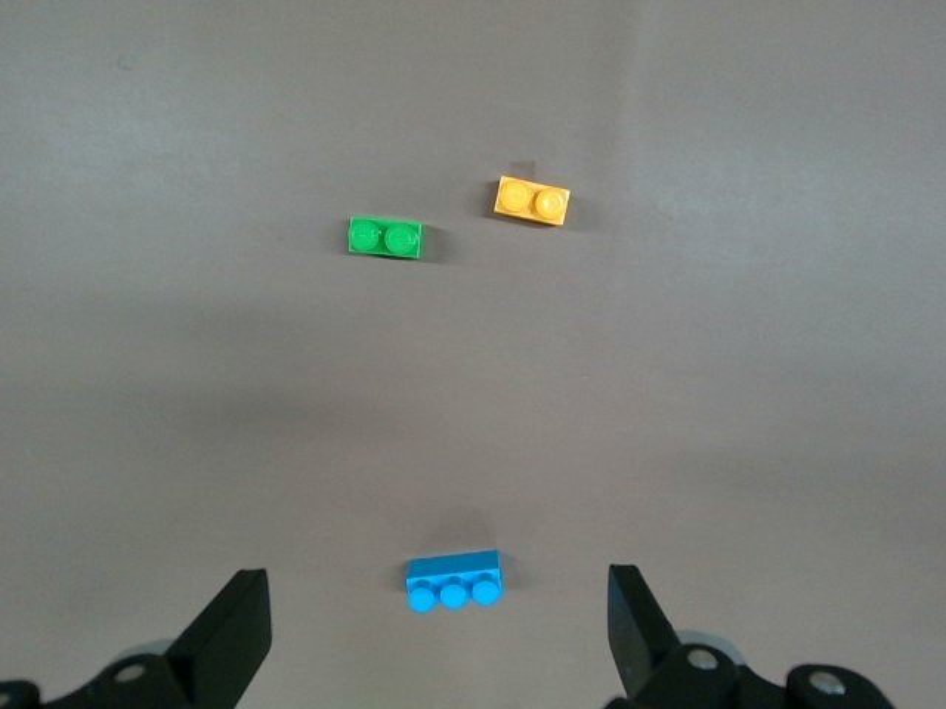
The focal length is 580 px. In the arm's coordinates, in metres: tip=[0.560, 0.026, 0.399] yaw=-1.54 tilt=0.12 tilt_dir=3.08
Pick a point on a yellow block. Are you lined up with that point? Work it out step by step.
Yellow block: pixel (521, 198)
Going straight down, the gripper lands at: (471, 339)
Error right in the image ~ 0.047 m
Error up in the image ~ 0.129 m
Image right, in the arm's axes = (cos(yaw), sin(yaw)) = (cos(-1.54), sin(-1.54)) = (0.031, -1.000)
Image up, in the arm's axes = (-sin(yaw), cos(yaw)) = (1.000, 0.031)
Move = error right * image right + error up * image up = 0.047 * (0.031, -1.000) + 0.129 * (1.000, 0.031) = (0.130, -0.043) m
Target = tip + move = (0.560, 0.026) + (0.130, -0.043) = (0.690, -0.017) m
Distance to move = sqrt(0.130**2 + (-0.043)**2) = 0.137 m
Lined up (within 0.02 m)? 0.137 >= 0.02, so no
